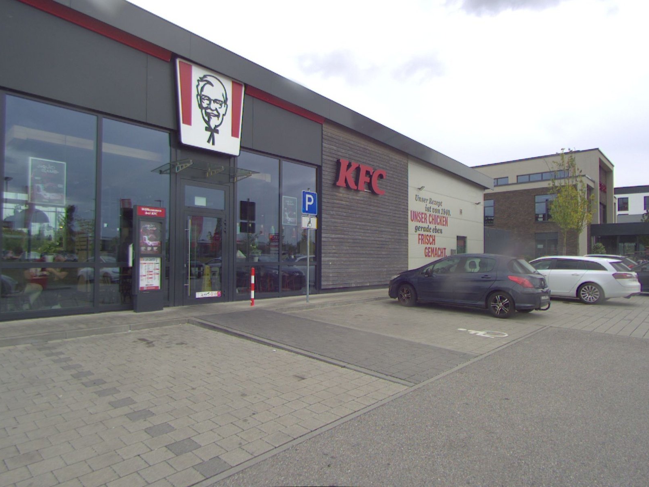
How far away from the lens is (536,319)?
8.69 meters

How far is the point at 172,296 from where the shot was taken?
9589mm

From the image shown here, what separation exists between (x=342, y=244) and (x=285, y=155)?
367 centimetres

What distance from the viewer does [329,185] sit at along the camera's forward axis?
13557mm

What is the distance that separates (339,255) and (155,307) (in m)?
6.88

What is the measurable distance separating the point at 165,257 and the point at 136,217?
4.04 ft

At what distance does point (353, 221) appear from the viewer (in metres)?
14.6

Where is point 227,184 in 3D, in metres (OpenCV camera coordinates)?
(-2.62, -1.54, 10.78)

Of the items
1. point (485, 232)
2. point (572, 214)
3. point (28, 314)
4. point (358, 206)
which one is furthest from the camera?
point (485, 232)

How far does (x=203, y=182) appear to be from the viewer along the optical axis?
33.5ft

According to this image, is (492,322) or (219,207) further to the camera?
(219,207)

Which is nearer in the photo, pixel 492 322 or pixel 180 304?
pixel 492 322

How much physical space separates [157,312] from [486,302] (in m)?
7.48

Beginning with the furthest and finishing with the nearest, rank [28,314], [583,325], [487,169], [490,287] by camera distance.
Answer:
[487,169] → [490,287] → [583,325] → [28,314]

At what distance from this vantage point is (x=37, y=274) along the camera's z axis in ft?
65.5

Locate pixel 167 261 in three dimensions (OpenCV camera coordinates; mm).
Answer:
(-3760, 404, 9526)

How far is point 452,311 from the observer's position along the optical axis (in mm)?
9860

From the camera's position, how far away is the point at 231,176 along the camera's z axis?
10816mm

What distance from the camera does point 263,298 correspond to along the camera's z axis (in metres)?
10.3

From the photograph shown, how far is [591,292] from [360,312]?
835 cm

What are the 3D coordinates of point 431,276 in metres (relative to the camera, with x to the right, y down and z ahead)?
(2.85, 0.86, 10.72)

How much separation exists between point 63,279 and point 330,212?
28912 millimetres

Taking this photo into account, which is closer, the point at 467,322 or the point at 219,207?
the point at 467,322
